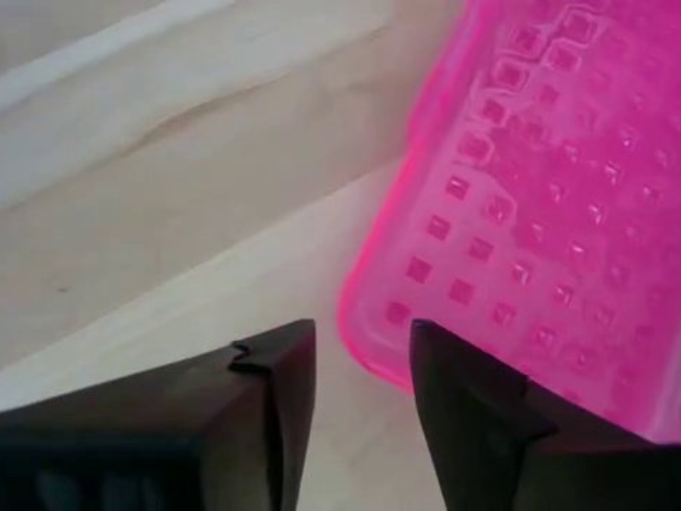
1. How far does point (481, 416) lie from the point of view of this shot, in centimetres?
Around 7.2 centimetres.
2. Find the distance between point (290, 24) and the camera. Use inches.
It's about 6.9 inches away.
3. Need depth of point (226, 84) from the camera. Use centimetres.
Around 16.5 centimetres.
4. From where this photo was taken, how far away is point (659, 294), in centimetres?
Approximately 18.0 centimetres.
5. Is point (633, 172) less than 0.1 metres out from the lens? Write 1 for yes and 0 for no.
0
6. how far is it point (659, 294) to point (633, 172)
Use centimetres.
roughly 4.8 centimetres
